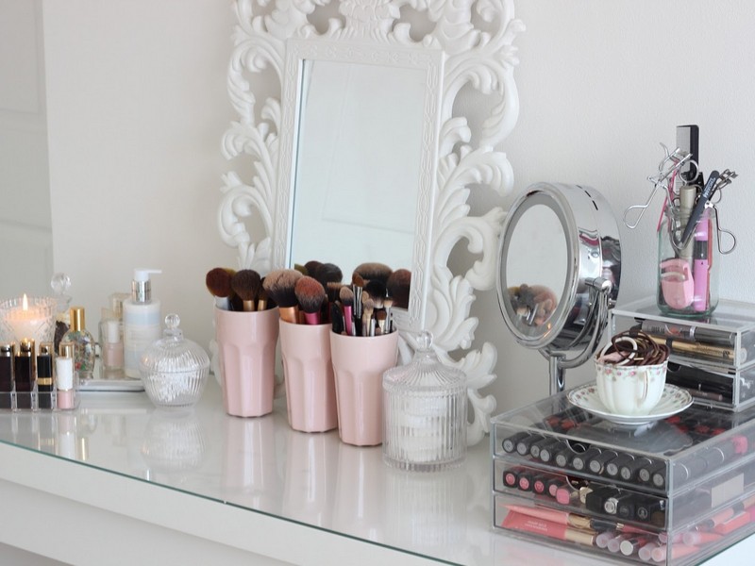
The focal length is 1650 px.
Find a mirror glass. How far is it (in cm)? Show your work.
Location: (358, 164)
Edge pixels: (348, 279), (363, 64)
Size in pixels = sqrt((363 - 348)^2 + (279 - 64)^2) = 216 px
Physical size: about 29.7 cm
Depth = focal length * physical size / size in pixels = 1650 * 29.7 / 216 = 226.9 cm
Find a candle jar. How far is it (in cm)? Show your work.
Location: (687, 264)
Edge pixels: (687, 214), (687, 316)
Size in pixels = 316 - 214 = 102 px
Physical size: about 12.2 cm
Depth = focal length * physical size / size in pixels = 1650 * 12.2 / 102 = 197.4 cm
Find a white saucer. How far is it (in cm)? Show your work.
Location: (658, 412)
Edge pixels: (569, 401), (691, 404)
Size in pixels = sqrt((691 - 569)^2 + (404 - 401)^2) = 122 px
Physical size: about 14.3 cm
Depth = focal length * physical size / size in pixels = 1650 * 14.3 / 122 = 193.4 cm
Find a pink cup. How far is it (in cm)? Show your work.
Location: (361, 384)
Edge pixels: (358, 445), (364, 337)
Size in pixels = sqrt((364 - 358)^2 + (445 - 337)^2) = 108 px
Physical size: about 14.3 cm
Depth = focal length * physical size / size in pixels = 1650 * 14.3 / 108 = 218.5 cm
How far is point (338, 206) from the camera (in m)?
2.30
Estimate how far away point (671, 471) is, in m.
1.80
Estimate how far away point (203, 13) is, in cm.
247.0
